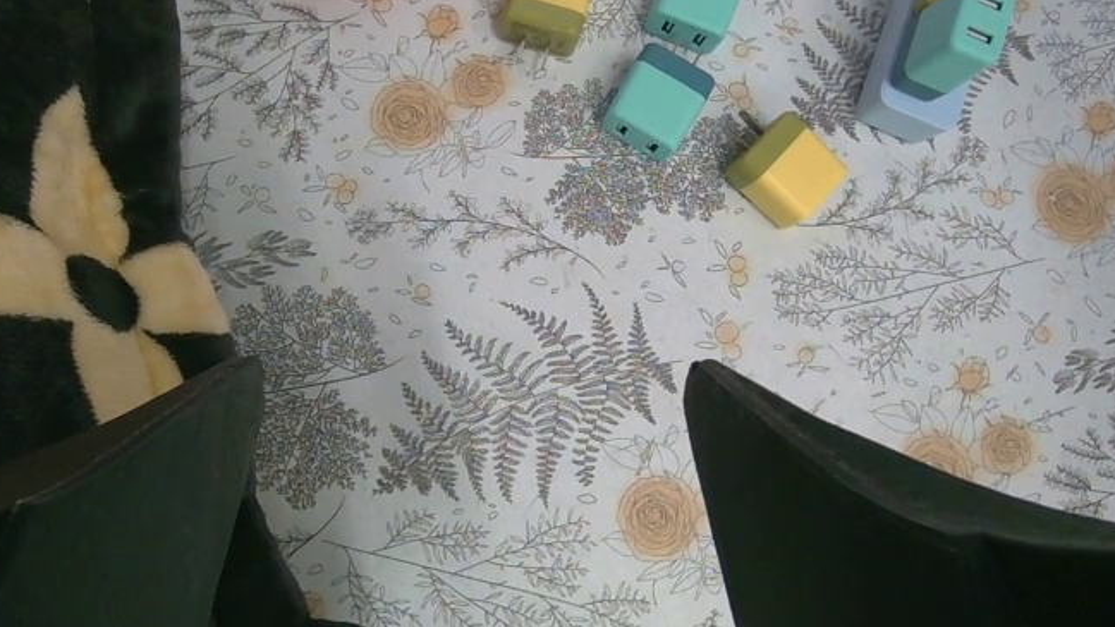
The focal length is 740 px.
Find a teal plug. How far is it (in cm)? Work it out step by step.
Position in the image: (657, 107)
Endpoints: (633, 147), (683, 58)
Size in pixels = √((683 − 633)² + (147 − 58)²) = 102 px
True size ≈ 5.0 cm
Distance = focal length × true size ÷ size in pixels = 740 × 5.0 ÷ 102 = 36.3 cm
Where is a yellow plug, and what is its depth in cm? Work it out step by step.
Position in the image: (789, 172)
Endpoints: (748, 198), (810, 128)
Size in pixels = √((810 − 748)² + (198 − 128)²) = 94 px
True size ≈ 4.5 cm
Distance = focal length × true size ÷ size in pixels = 740 × 4.5 ÷ 94 = 35.4 cm
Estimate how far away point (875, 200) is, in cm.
39.6
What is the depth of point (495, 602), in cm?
34.8
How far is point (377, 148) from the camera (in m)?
0.38
